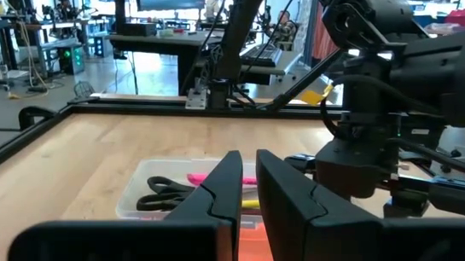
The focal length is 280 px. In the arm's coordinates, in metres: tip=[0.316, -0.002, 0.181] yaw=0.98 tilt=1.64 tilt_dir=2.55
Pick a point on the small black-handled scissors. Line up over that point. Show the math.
Small black-handled scissors: pixel (173, 192)
Where the gripper would land: below the picture
Gap right in the picture: about -0.068 m
Gap up in the picture: about 0.231 m
Picture right, in the arm's axes = (cos(yaw), sin(yaw)) = (cos(0.98), sin(0.98)) = (0.557, 0.830)
Picture up, in the arm's axes = (-sin(yaw), cos(yaw)) = (-0.830, 0.557)
Move = gap right * picture right + gap up * picture up = -0.068 * (0.557, 0.830) + 0.231 * (-0.830, 0.557) = (-0.230, 0.072) m
Target = tip + move = (0.316, -0.002) + (-0.230, 0.072) = (0.086, 0.070) m
Distance to move = sqrt((-0.230)^2 + 0.072^2) = 0.241 m
Lined up already (within 0.02 m)? 0.241 >= 0.02, so no
